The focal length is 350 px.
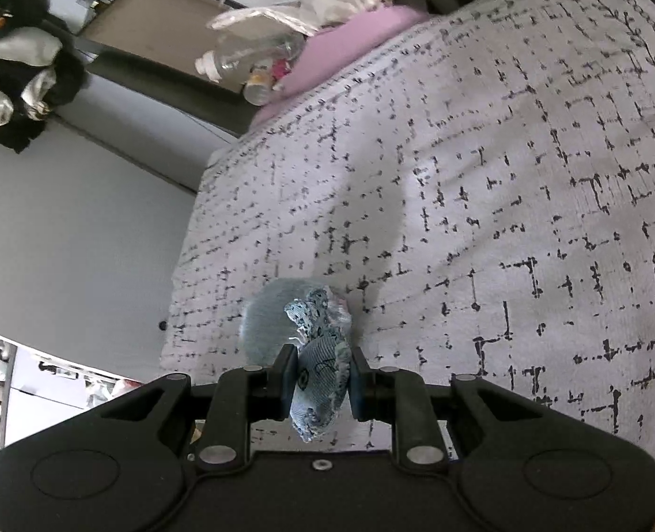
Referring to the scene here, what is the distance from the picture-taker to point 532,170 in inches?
8.00

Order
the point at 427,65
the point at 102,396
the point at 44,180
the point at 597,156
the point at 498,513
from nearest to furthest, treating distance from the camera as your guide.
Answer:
the point at 498,513, the point at 597,156, the point at 427,65, the point at 44,180, the point at 102,396

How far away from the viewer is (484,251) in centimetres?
21.3

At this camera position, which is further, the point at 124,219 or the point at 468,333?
the point at 124,219

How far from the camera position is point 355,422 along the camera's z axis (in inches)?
9.32

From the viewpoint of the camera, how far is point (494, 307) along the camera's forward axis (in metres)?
0.196

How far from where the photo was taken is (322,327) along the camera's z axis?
0.140m

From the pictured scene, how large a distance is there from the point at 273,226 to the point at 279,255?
4.1 centimetres

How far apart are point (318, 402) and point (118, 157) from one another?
1608mm

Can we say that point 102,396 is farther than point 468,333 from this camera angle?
Yes

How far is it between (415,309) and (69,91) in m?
1.318

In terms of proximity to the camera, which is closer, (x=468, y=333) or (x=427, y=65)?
(x=468, y=333)

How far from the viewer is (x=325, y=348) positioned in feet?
0.434

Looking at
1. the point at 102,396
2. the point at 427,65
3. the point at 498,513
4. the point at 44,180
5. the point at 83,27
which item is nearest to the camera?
the point at 498,513

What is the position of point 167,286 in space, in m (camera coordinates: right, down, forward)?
(-0.696, 0.089, 1.430)

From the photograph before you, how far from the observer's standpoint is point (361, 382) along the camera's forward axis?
99 millimetres

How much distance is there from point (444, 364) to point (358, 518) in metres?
0.178

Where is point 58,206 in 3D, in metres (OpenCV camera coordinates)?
(-1.066, -0.240, 1.089)

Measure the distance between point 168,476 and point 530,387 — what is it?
18.5 cm

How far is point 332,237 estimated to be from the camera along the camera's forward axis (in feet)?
1.085

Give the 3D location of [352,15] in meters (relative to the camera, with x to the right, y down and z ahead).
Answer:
(0.044, -0.422, 0.485)

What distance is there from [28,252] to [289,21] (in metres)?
1.211

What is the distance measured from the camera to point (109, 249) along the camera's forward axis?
1.250 m
